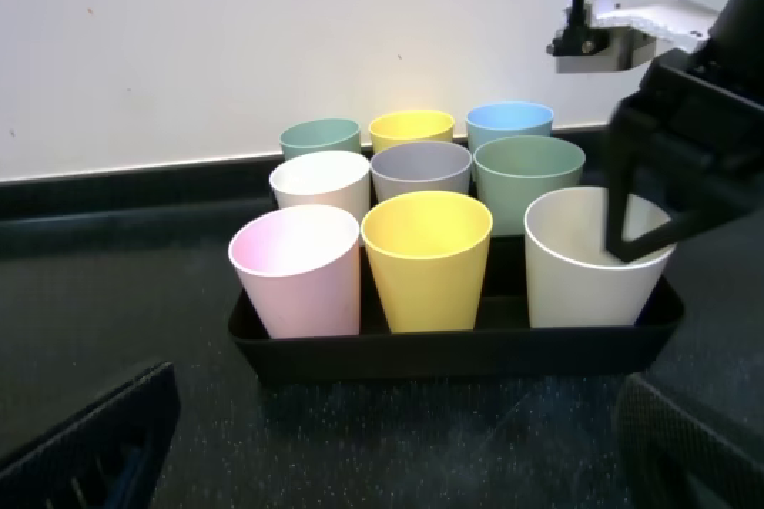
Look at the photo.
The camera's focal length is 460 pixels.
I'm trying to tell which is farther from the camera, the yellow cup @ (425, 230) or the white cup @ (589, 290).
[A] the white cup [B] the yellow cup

B

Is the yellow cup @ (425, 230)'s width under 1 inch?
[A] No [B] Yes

A

